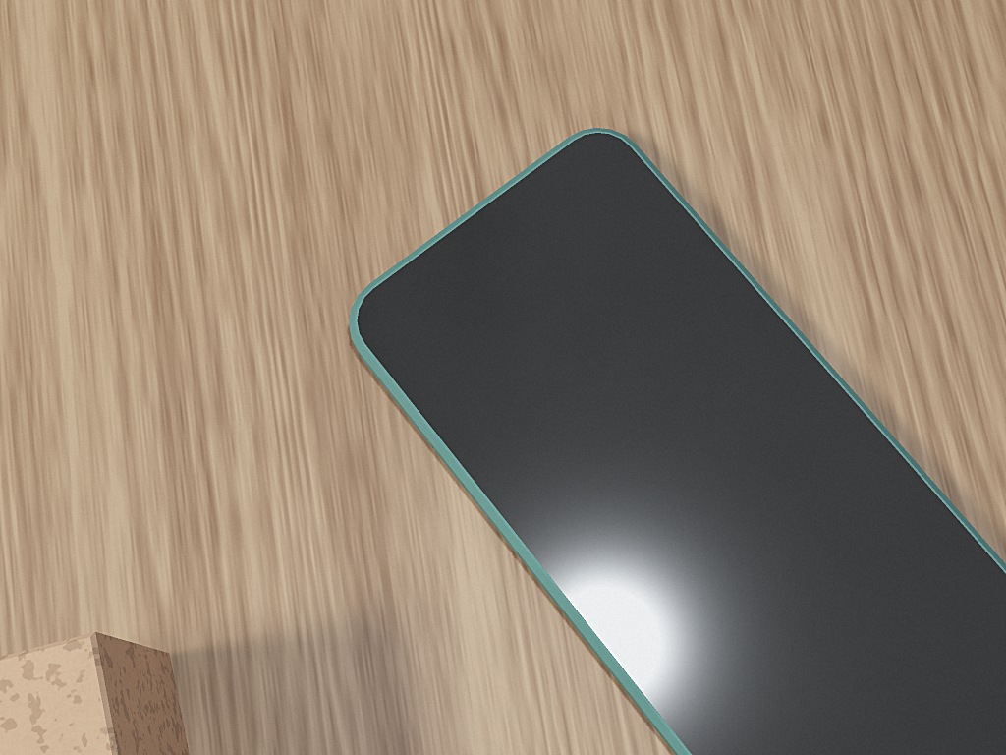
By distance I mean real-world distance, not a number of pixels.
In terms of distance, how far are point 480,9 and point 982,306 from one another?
13.4cm

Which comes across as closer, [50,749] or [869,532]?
[50,749]

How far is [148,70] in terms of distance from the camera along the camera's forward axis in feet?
1.08

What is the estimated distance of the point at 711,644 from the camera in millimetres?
287

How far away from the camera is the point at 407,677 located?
29.4 centimetres

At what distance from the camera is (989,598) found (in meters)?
0.29

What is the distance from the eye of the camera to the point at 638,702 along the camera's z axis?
0.29 metres

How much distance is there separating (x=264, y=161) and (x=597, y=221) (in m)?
0.08

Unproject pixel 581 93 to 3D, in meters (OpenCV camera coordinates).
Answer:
(0.018, -0.066, 0.328)

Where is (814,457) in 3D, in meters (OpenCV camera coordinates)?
(0.066, 0.017, 0.297)

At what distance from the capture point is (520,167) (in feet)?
1.06

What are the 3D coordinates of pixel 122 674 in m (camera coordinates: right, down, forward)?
(-0.068, 0.053, 0.253)

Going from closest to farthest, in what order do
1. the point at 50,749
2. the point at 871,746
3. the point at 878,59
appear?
the point at 50,749, the point at 871,746, the point at 878,59

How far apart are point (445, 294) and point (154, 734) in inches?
4.27

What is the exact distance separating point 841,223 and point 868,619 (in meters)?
0.09

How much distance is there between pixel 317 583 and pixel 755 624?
92 mm

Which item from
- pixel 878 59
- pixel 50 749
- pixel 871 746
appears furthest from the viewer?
pixel 878 59

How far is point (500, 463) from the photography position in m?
0.30

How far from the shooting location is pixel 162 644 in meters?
0.30

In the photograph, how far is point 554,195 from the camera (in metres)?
0.31

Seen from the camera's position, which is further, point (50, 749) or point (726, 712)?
point (726, 712)

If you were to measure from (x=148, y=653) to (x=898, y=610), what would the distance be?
151mm
